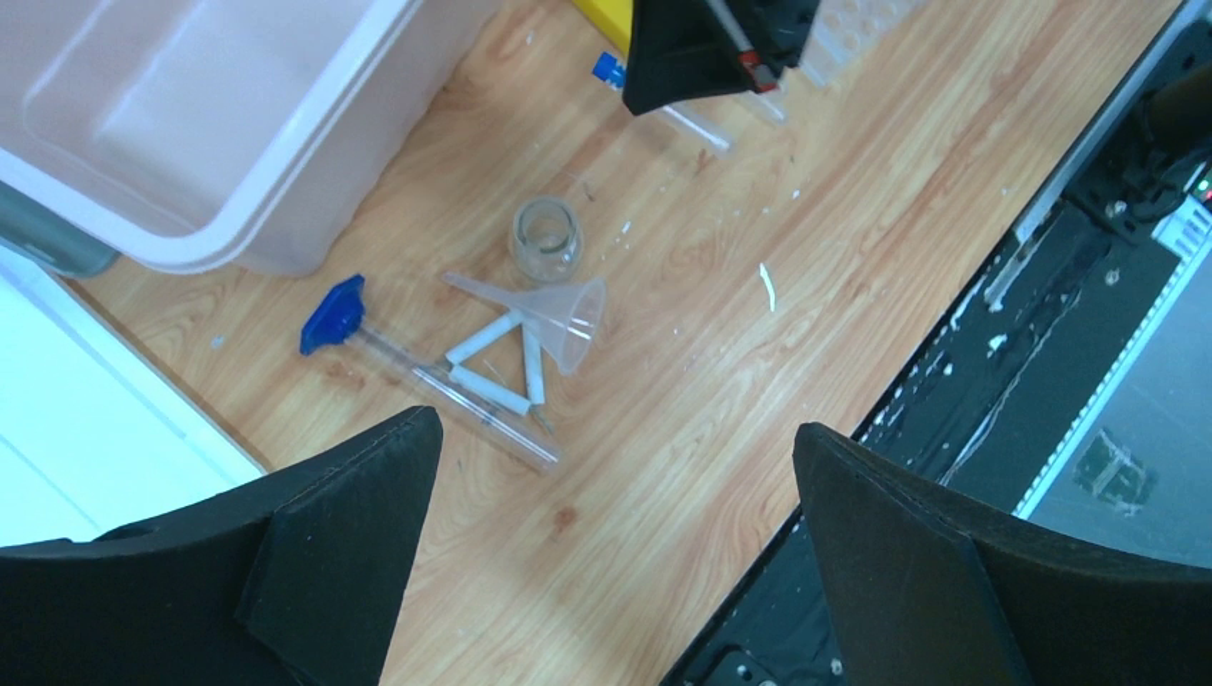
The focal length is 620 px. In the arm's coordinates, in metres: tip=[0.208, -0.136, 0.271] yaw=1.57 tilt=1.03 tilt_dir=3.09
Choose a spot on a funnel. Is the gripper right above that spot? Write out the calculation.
Funnel: at (562, 307)
Spot straight below the gripper: (582, 438)
Error right in the image ≈ -0.016 m
Error up in the image ≈ 0.080 m
Image right, in the arm's axes = (cos(yaw), sin(yaw)) = (cos(1.57), sin(1.57)) = (0.001, 1.000)
Image up, in the arm's axes = (-sin(yaw), cos(yaw)) = (-1.000, 0.001)
Move = error right · image right + error up · image up = -0.016 · (0.001, 1.000) + 0.080 · (-1.000, 0.001) = (-0.080, -0.016) m
Goal = tip + move = (0.208, -0.136) + (-0.080, -0.016) = (0.128, -0.152) m
Length of the move = √((-0.080)² + (-0.016)²) = 0.082 m
Lined up (within 0.02 m)? 0.082 ≥ 0.02, so no
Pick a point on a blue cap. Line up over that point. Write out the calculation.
Blue cap: at (335, 320)
Spot straight below the gripper: (582, 438)
Error right in the image ≈ -0.148 m
Error up in the image ≈ 0.064 m
Image right, in the arm's axes = (cos(yaw), sin(yaw)) = (cos(1.57), sin(1.57)) = (0.001, 1.000)
Image up, in the arm's axes = (-sin(yaw), cos(yaw)) = (-1.000, 0.001)
Move = error right · image right + error up · image up = -0.148 · (0.001, 1.000) + 0.064 · (-1.000, 0.001) = (-0.064, -0.148) m
Goal = tip + move = (0.208, -0.136) + (-0.064, -0.148) = (0.144, -0.284) m
Length of the move = √((-0.064)² + (-0.148)²) = 0.161 m
Lined up before the move (within 0.02 m)? 0.161 ≥ 0.02, so no
